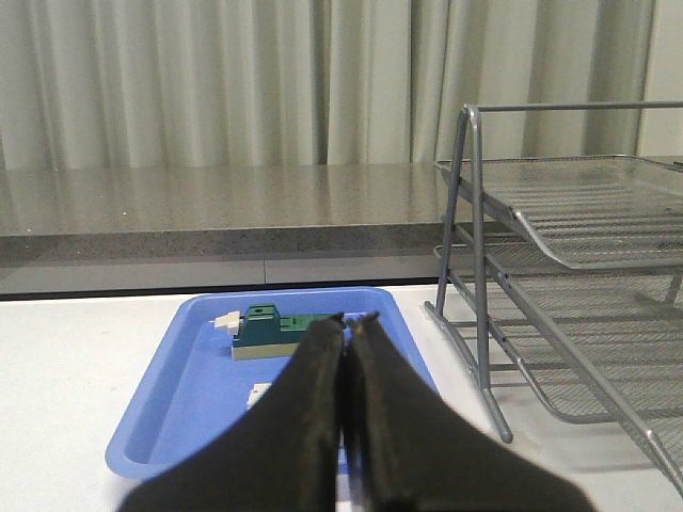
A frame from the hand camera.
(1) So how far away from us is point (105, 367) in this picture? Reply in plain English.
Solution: The range from the camera to point (105, 367) is 22.0 inches.
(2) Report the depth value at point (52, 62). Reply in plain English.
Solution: Seen from the camera, point (52, 62) lies at a depth of 46.4 inches.
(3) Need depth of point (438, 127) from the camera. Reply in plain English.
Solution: In this image, the depth of point (438, 127) is roughly 50.2 inches.
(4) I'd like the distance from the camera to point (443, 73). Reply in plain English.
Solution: Relative to the camera, point (443, 73) sits at a depth of 48.7 inches.
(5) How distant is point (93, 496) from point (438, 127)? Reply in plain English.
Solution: The vector from point (438, 127) to point (93, 496) has a length of 42.5 inches.
